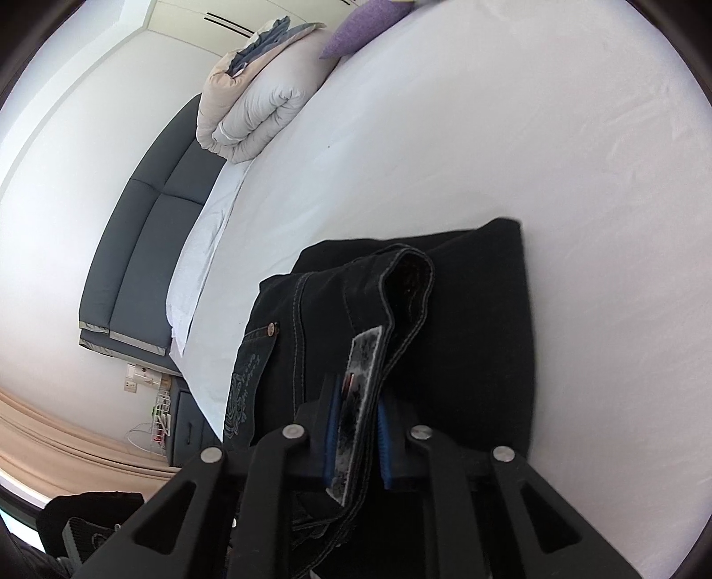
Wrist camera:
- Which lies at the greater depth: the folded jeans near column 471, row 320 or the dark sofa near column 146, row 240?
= dark sofa
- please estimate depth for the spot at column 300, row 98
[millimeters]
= 722
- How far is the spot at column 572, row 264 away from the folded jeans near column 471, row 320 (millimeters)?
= 63
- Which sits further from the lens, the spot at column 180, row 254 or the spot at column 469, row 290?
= spot at column 180, row 254
